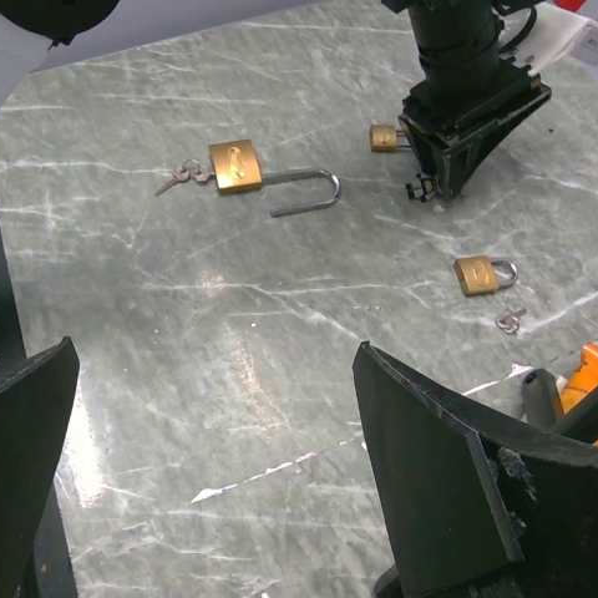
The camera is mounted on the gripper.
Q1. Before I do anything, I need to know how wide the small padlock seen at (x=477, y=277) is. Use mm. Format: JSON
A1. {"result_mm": 37}

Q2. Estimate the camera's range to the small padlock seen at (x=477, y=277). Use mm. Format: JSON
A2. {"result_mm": 466}

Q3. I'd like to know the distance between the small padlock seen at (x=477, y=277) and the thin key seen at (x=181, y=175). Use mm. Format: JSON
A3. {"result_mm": 313}

